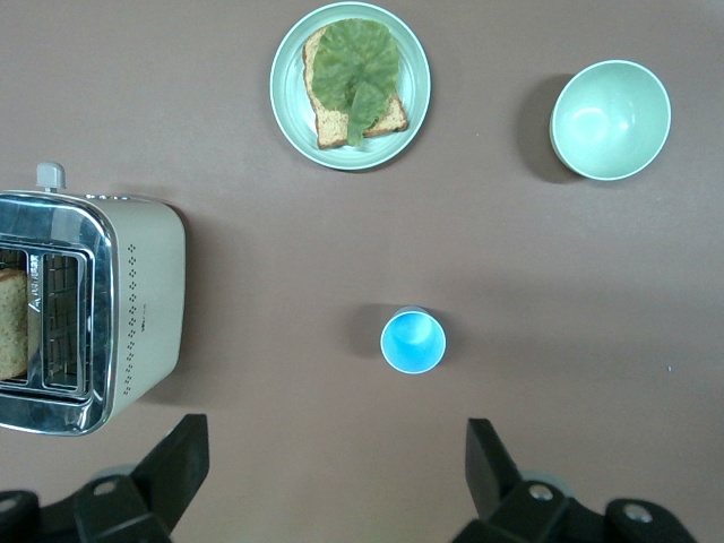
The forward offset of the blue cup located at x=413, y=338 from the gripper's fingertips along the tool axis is 0.424m.
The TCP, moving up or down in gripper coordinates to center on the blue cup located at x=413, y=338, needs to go 0.059m down.
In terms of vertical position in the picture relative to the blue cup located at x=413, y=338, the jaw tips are further down.
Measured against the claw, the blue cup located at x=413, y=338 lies right.
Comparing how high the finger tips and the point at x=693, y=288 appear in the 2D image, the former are lower.
